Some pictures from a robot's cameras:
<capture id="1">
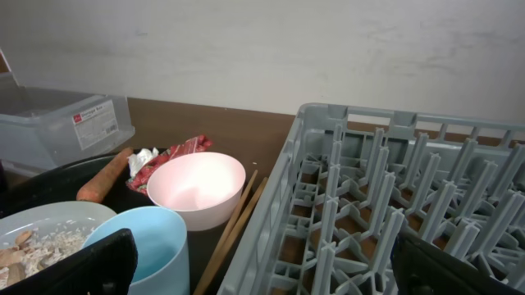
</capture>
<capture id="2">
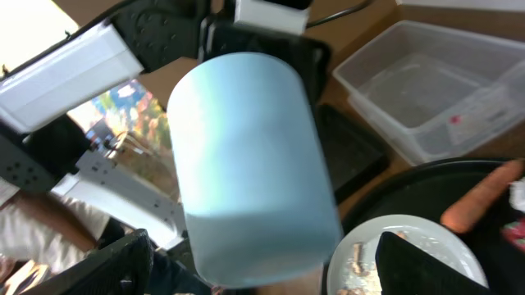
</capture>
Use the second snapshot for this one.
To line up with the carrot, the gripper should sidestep right.
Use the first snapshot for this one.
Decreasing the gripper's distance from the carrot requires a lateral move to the left.
